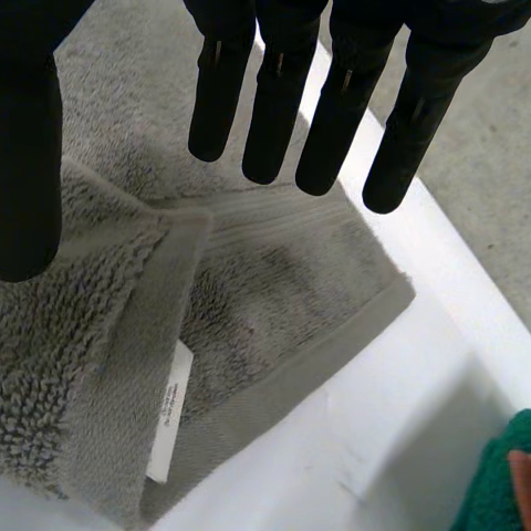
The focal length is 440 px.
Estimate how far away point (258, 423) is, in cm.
16.9
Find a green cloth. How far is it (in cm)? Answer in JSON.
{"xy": [498, 487], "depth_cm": 21.7}
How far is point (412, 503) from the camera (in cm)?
20.5
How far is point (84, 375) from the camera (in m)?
0.10
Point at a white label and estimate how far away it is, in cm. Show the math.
Position in the image: (168, 426)
Edge pixels: (154, 482), (186, 346)
Apparent span = sqrt((186 - 154)**2 + (482 - 346)**2) = 140 px
Actual span ~ 4.5 cm
Distance from the camera = focal length * actual span / apparent span = 440 * 4.5 / 140 = 14.1 cm
